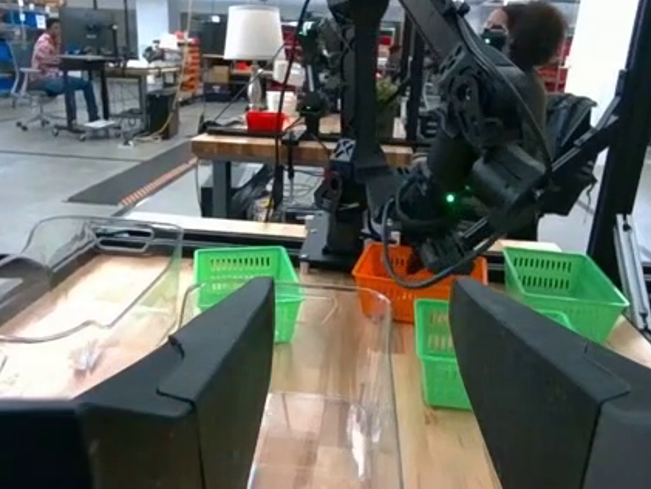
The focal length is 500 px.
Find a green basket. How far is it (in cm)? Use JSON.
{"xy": [557, 280], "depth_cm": 66.9}
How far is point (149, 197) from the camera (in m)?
3.690
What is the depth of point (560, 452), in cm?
6.7
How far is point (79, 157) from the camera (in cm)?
485.1
